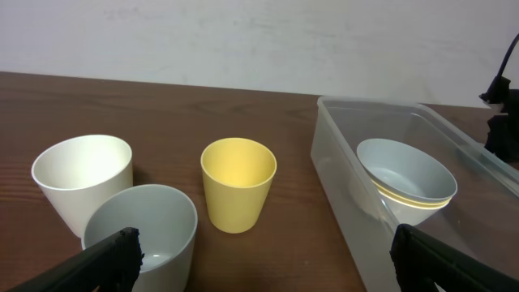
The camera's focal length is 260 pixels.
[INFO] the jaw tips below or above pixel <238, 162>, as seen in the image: Below.
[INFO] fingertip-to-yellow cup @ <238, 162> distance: 20.9 cm.
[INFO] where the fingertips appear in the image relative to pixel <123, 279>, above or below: Above.
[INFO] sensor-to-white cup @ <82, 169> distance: 26.6 cm.
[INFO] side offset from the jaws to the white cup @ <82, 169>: 18.2 cm left.
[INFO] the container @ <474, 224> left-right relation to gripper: Right.
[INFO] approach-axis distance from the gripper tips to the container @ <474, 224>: 17.4 cm.
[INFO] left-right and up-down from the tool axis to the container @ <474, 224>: 26.0 cm right, then 15.2 cm down.
